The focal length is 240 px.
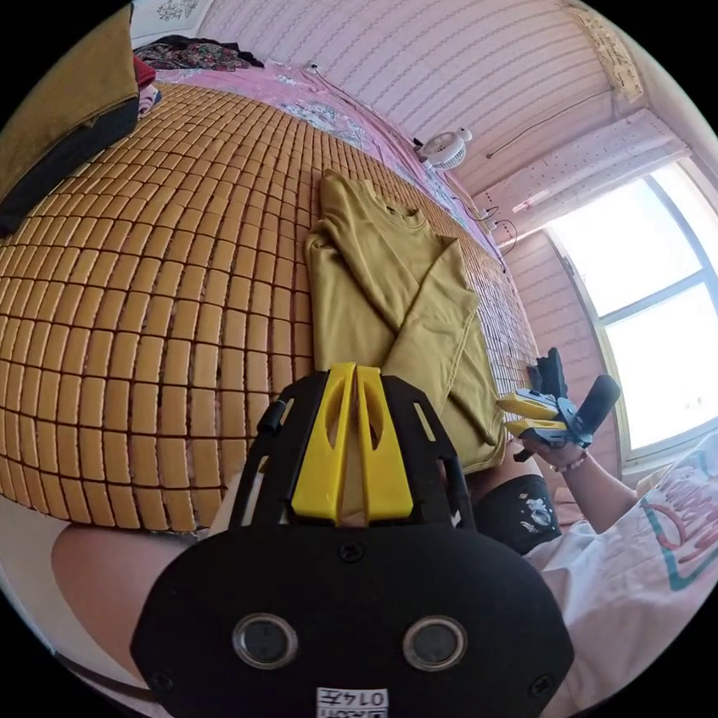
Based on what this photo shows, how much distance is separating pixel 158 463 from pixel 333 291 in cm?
24.2

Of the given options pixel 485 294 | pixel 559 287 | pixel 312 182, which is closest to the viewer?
pixel 312 182

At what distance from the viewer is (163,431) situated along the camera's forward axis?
0.135 metres

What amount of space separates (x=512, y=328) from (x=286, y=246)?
32.48 inches

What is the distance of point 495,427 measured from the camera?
40.8 centimetres

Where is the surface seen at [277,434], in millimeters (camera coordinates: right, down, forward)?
(-29, 27, 80)

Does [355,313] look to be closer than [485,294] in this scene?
Yes

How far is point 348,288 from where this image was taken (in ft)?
0.955

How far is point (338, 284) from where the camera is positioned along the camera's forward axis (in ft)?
0.924

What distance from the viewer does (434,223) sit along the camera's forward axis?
0.622 metres

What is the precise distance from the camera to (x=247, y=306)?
0.211 m

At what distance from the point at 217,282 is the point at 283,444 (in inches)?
7.52

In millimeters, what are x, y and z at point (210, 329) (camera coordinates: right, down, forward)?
(-127, -25, 182)

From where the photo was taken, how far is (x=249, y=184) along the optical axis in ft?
0.832

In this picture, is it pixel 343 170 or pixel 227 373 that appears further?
pixel 343 170

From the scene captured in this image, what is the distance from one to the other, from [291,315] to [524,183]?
2.307 meters

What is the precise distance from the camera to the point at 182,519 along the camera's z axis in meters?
0.124

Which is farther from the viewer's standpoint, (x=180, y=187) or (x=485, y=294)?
(x=485, y=294)

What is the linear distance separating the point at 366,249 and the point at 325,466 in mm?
332

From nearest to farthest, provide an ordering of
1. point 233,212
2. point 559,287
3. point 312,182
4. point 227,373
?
1. point 227,373
2. point 233,212
3. point 312,182
4. point 559,287

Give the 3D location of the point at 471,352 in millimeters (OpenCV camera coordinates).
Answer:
(225, -13, 447)

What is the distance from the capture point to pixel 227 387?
178mm

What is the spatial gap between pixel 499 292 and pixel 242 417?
0.969 meters
